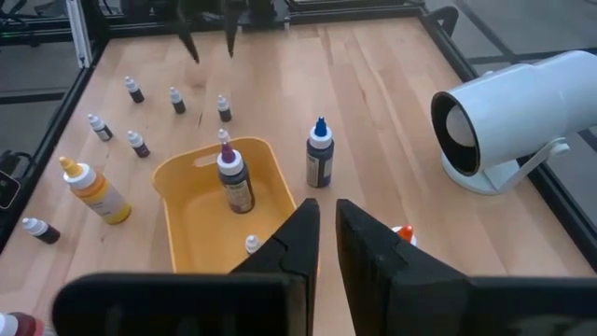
- Give me the width of the blue-topped bottle @ 320,143, please. [m] Format: JSON
- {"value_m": 0.032}
- From this photo, how wide is the purple-topped bottle @ 233,171? [m] Format: JSON
- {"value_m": 0.032}
- How far into the scene is the blue-topped bottle @ 320,143, counting from the camera? [m] Format: JSON
- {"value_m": 0.361}
